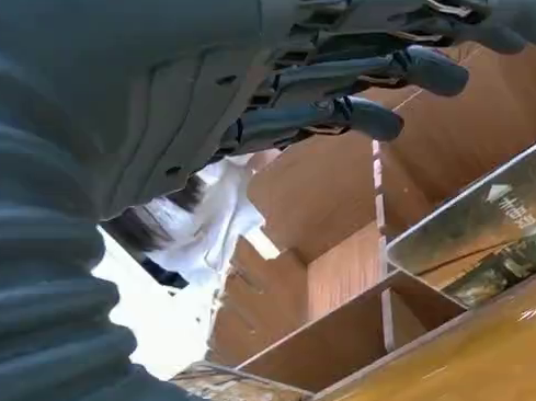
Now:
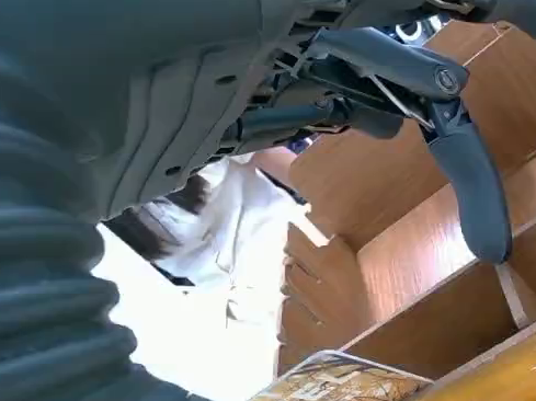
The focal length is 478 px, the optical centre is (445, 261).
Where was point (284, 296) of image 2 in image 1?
[220, 305]
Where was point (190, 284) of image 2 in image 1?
[178, 280]
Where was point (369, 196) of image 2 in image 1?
[321, 215]
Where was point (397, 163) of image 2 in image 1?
[347, 186]
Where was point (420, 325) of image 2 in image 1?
[322, 342]
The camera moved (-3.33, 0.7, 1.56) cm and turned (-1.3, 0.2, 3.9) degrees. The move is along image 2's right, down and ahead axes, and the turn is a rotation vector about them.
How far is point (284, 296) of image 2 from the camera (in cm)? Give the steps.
In image 1: (220, 305)
Lens distortion: small
Without the rotation = (220, 305) rotated by (1.3, -0.2, -3.9) degrees = (222, 309)
Shift in x = 222 − 284 = -62 px
Pixels from centre = 222 − 445 = -223 px
Depth = (focal length × move right − pixels from centre × move ahead) ÷ shift = (478 × (-3.33) − (-223) × 1.56) ÷ (-62) = (-1591.74 − (-347.88)) ÷ (-62) = -1243.86 ÷ (-62) = 20.1 cm
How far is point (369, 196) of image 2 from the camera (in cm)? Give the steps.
In image 1: (321, 215)
Lens distortion: small
Without the rotation = (321, 215) rotated by (1.3, -0.2, -3.9) degrees = (316, 213)
Shift in x = 316 − 369 = -53 px
Pixels from centre = 316 − 445 = -129 px
Depth = (focal length × move right − pixels from centre × move ahead) ÷ shift = (478 × (-3.33) − (-129) × 1.56) ÷ (-53) = (-1591.74 − (-201.24)) ÷ (-53) = -1390.5 ÷ (-53) = 26.2 cm
